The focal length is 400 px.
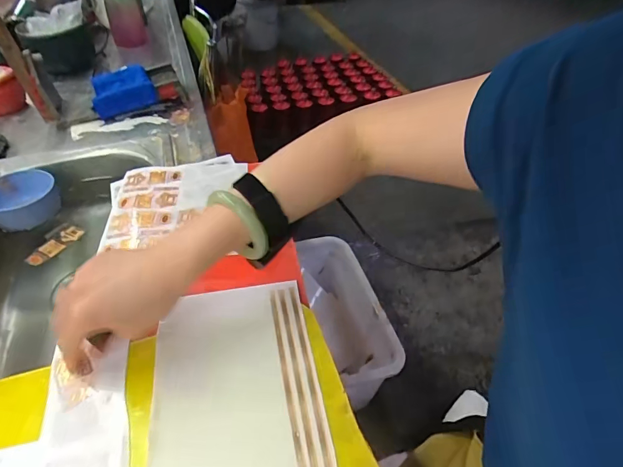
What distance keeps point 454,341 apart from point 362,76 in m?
1.650

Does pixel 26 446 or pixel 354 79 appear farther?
pixel 354 79

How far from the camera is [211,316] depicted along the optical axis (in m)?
0.421

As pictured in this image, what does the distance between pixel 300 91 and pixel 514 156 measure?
1.904 metres

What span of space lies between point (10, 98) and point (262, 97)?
1.338 metres

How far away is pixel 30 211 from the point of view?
595 mm

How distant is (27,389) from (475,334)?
43.92 inches

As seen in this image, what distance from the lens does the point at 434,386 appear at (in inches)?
43.16

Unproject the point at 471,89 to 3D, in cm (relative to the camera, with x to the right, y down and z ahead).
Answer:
(11.8, -10.8, 30.3)

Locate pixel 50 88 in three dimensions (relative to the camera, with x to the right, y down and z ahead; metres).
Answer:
(-0.518, -0.288, 0.750)

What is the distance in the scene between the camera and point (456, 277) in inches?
51.78

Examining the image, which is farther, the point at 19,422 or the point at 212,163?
the point at 212,163

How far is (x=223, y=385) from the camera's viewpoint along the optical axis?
38.8 cm

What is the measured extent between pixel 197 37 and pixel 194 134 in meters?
0.542

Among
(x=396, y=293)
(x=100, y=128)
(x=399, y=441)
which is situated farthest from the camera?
(x=396, y=293)

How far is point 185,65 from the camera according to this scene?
98.8 cm

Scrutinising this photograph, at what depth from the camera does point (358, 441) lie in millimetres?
342

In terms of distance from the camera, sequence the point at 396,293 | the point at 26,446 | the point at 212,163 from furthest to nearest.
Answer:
the point at 396,293 → the point at 212,163 → the point at 26,446

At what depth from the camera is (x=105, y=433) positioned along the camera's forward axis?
34.1 centimetres

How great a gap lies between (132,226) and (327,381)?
0.341 meters

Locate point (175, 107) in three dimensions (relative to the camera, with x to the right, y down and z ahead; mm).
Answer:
(-287, -266, 816)

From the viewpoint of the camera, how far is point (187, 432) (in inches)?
13.91

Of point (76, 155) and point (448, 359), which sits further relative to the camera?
point (448, 359)
